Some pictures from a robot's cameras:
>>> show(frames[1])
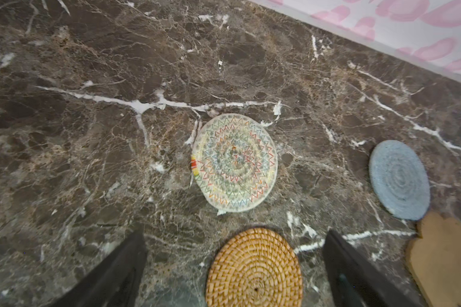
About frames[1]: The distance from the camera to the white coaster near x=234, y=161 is 9.3 inches.
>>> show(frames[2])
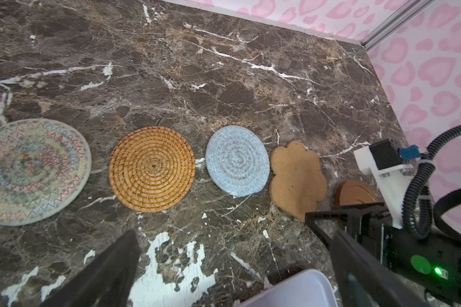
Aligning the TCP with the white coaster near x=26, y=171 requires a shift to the left.
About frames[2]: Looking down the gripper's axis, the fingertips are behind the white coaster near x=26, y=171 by 4.5 inches.
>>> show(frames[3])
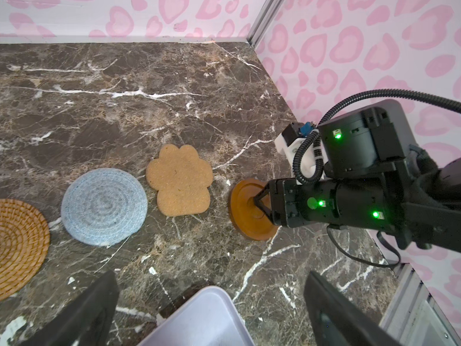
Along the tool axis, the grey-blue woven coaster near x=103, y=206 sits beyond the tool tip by 6.5 inches.
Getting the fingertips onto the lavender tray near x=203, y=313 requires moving 0.2 inches to the left, 8.0 inches down and 3.9 inches forward.
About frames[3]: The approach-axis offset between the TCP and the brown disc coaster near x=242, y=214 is 8.6 inches.
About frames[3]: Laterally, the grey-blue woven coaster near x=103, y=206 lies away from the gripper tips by 5.7 inches to the left.
